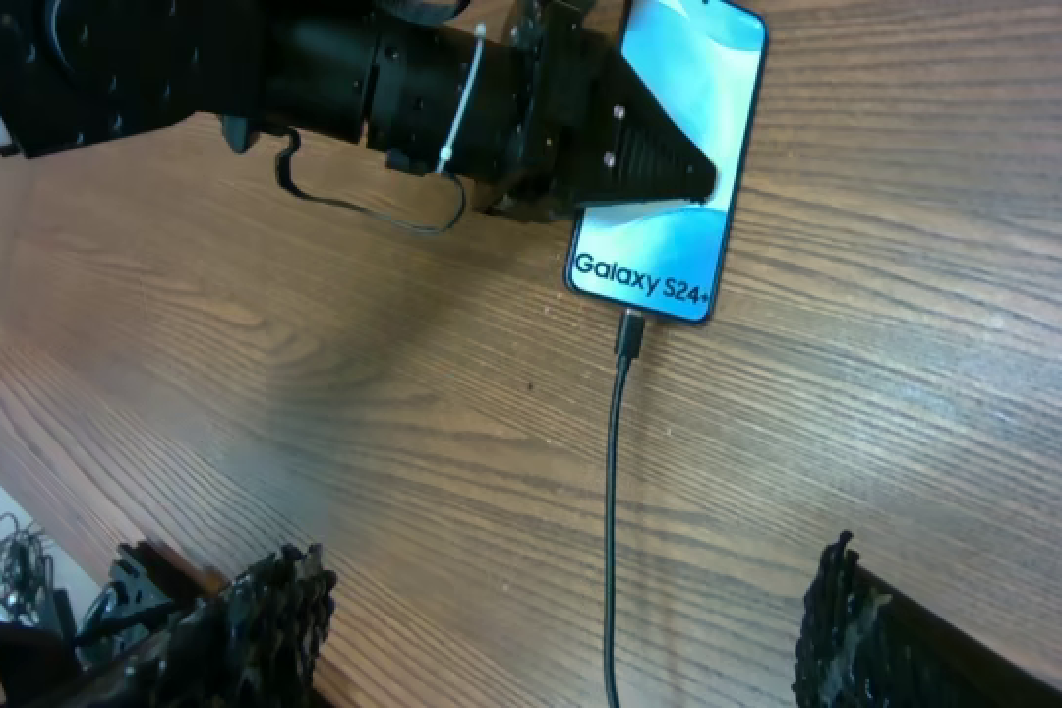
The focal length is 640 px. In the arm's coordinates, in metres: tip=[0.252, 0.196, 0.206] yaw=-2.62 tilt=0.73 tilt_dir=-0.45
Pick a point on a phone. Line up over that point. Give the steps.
Phone: at (648, 246)
Where the gripper would land: (794, 499)
Offset right in the picture ≈ -0.061 m
Offset up in the picture ≈ 0.120 m
Picture right, in the arm's axes = (cos(yaw), sin(yaw)) = (cos(-2.62), sin(-2.62)) = (-0.867, -0.498)
Picture up, in the arm's axes = (-sin(yaw), cos(yaw)) = (0.498, -0.867)
Move = offset right × picture right + offset up × picture up = -0.061 × (-0.867, -0.498) + 0.120 × (0.498, -0.867) = (0.113, -0.074) m
Target = tip + move = (0.252, 0.196) + (0.113, -0.074) = (0.365, 0.122) m
Distance to move = √(0.113² + (-0.074)²) = 0.135 m
Already lined up (within 0.02 m)? 0.135 ≥ 0.02, so no
